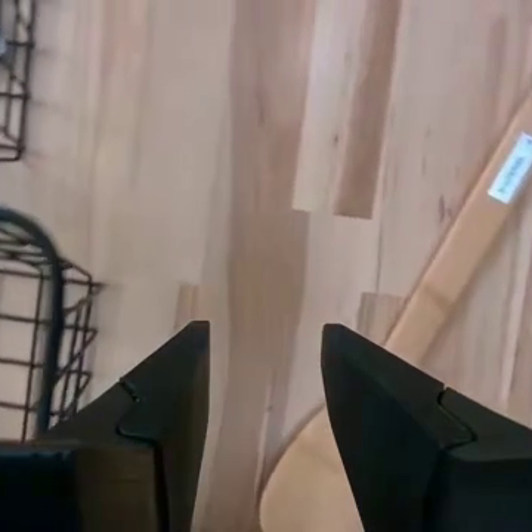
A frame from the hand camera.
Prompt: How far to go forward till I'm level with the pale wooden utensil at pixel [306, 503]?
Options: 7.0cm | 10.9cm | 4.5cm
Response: 10.9cm

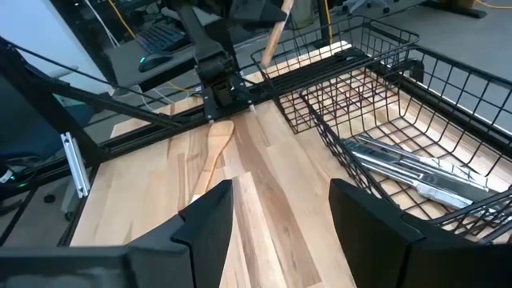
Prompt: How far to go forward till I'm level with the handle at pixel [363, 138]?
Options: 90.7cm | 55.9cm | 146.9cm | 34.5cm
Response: 34.5cm

